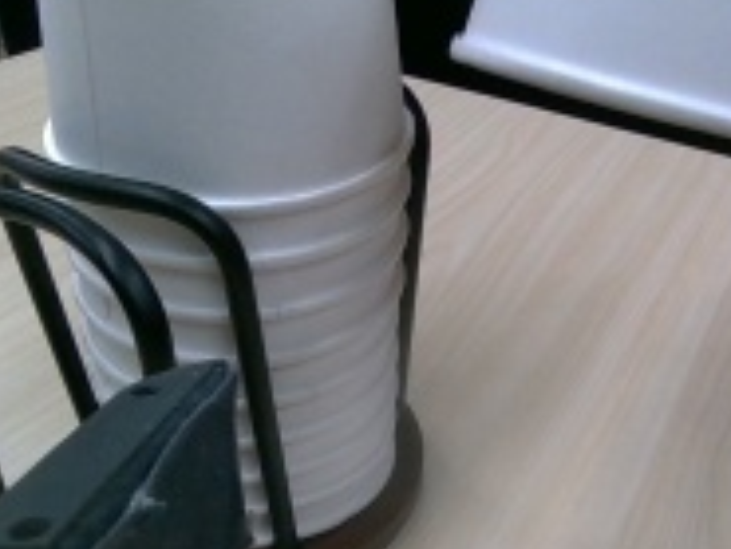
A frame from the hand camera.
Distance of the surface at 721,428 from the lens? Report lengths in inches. 12.3
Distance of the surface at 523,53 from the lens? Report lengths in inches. 6.7
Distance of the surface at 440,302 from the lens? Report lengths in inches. 15.0
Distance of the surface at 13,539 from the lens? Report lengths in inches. 2.6
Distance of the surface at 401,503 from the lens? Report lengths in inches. 10.5
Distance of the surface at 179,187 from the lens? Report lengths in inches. 7.5
